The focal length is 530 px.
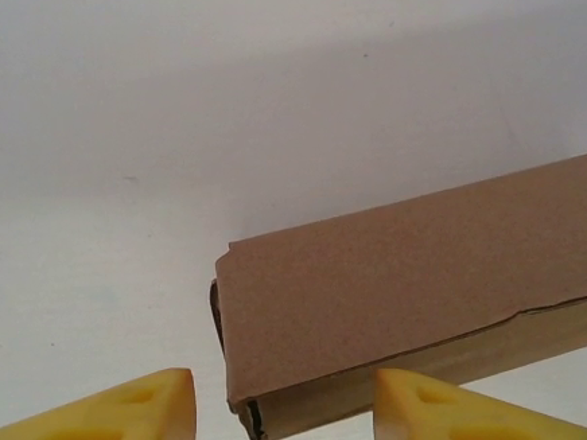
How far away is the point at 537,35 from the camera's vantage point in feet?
0.763

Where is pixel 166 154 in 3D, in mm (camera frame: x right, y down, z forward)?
(-55, -28, 225)

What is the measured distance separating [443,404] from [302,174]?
0.156m

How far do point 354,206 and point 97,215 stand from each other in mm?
110

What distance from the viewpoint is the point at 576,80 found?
23.2 centimetres

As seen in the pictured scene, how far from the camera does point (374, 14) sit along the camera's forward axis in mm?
230

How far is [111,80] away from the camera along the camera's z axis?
225 millimetres

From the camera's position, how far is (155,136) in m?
0.225

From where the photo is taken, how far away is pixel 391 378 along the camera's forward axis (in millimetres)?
87

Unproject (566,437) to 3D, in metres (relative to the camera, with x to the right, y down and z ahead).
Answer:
(0.035, 0.028, 0.069)

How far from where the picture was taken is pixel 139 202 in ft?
0.734

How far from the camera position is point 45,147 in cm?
22.3

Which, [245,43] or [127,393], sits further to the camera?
[245,43]

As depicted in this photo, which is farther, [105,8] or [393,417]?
[105,8]

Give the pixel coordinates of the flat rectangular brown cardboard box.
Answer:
(465, 259)

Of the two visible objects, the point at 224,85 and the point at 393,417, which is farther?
the point at 224,85

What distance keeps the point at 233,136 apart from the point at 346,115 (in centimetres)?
5.0

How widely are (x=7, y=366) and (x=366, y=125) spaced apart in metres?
0.183
